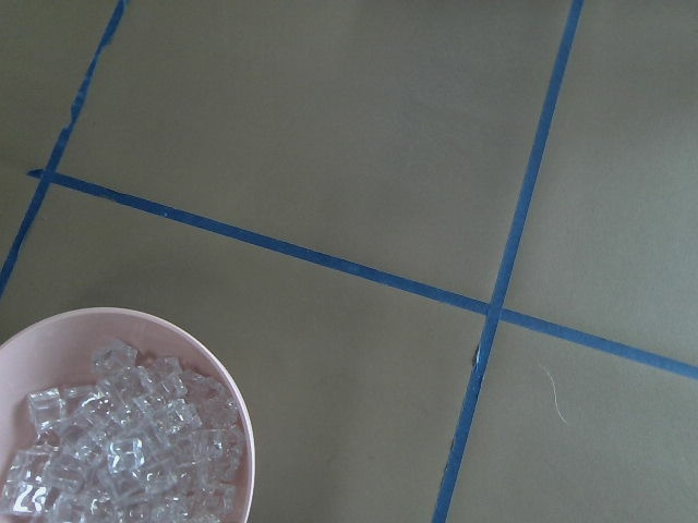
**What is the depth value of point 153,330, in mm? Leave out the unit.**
341

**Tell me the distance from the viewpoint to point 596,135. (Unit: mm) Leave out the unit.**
436

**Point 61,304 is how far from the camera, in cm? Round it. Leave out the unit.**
42

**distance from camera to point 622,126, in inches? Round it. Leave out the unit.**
17

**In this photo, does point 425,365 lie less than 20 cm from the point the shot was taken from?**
No.

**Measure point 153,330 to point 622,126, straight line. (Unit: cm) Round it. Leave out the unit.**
41

